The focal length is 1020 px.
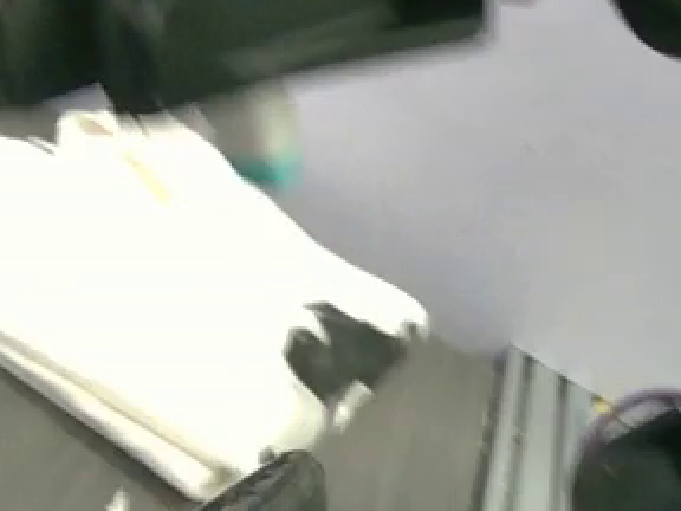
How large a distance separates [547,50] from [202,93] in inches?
21.11

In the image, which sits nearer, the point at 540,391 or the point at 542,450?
the point at 542,450

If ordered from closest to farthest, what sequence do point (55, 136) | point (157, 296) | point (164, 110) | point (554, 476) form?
point (164, 110) < point (157, 296) < point (554, 476) < point (55, 136)

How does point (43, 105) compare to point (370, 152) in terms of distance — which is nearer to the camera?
point (43, 105)

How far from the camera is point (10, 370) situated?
0.468m

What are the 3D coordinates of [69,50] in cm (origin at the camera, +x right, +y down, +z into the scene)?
(-3.0, -2.3, 13.0)

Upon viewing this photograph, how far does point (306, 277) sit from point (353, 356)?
0.064 metres

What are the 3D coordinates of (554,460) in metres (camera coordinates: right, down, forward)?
(0.133, 0.127, 0.617)

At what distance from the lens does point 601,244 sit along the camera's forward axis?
0.669 m

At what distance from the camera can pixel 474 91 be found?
649mm

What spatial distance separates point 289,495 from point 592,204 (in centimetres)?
56.1

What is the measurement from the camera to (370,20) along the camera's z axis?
0.159m

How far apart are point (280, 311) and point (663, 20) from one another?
1.101 ft

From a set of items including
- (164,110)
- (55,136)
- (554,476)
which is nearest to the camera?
(164,110)

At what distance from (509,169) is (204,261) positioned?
212 mm

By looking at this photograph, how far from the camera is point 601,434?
45.2cm

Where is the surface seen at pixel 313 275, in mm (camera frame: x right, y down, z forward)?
(-13, 12, 611)

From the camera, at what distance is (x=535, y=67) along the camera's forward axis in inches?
25.00

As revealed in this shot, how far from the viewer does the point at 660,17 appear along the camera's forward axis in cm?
25.2

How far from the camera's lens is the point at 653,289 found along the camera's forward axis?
67.3 centimetres

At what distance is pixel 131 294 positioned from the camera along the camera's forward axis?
0.510 metres

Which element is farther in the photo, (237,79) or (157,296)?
(157,296)

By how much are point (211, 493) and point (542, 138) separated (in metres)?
0.324
